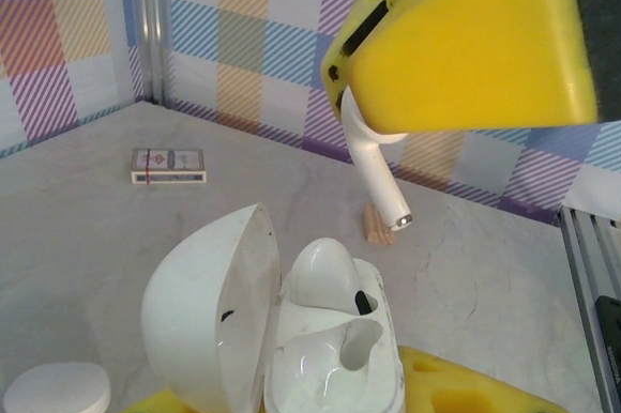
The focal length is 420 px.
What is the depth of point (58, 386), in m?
0.273
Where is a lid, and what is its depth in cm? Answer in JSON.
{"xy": [212, 290], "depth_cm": 5.4}
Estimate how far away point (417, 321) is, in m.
0.408
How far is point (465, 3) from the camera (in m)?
0.063
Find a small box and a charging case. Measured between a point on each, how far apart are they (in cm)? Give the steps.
Small box: at (155, 165), depth ≈ 52.9 cm
Charging case: at (237, 338), depth ≈ 5.6 cm
Gap across the image ≈ 22.8 cm
Depth gap = 52.9 - 5.6 = 47.3 cm
Total distance = sqrt(gap across the image^2 + depth gap^2) = sqrt(22.8^2 + 47.3^2) = 52.5 cm
